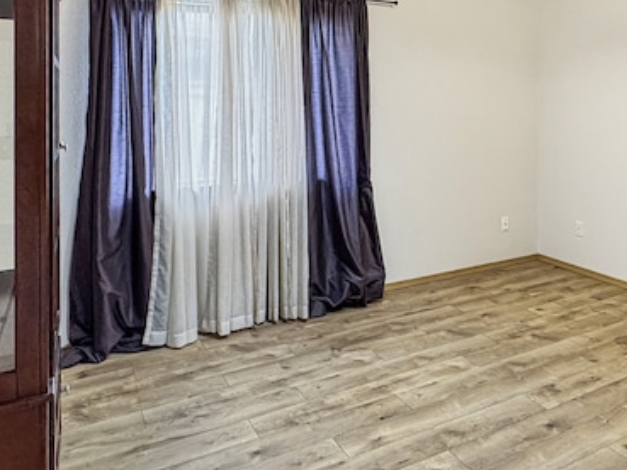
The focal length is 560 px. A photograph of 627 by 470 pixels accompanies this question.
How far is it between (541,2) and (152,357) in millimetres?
4180

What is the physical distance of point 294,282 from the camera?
12.4 ft

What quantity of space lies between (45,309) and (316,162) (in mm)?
2418

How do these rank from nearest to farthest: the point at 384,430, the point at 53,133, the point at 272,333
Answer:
the point at 53,133 → the point at 384,430 → the point at 272,333

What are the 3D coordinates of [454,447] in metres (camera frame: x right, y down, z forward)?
(0.59, 0.87, 2.32)

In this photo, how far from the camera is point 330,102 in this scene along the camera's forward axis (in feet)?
12.3

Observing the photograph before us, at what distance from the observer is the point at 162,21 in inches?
129

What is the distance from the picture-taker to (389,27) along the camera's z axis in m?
4.01

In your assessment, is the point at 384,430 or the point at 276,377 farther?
the point at 276,377

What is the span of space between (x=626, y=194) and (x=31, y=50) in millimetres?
4042

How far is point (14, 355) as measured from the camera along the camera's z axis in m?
1.56

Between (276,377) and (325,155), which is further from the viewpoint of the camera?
(325,155)

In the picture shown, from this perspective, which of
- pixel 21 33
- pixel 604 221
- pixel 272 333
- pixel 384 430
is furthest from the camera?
pixel 604 221

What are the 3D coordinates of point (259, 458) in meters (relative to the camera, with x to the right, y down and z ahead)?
(-0.20, 0.89, 2.34)

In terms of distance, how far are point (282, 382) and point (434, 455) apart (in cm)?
95

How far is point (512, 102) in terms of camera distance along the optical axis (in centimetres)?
466

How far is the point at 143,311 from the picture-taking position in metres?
3.46

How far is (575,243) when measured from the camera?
458 cm

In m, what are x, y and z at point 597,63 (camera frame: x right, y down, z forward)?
(2.25, -1.36, 4.15)

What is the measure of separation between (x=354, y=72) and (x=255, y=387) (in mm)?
2140

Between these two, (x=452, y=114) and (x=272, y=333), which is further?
(x=452, y=114)

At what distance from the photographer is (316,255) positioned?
3.88m

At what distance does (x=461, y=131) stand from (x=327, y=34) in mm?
1444
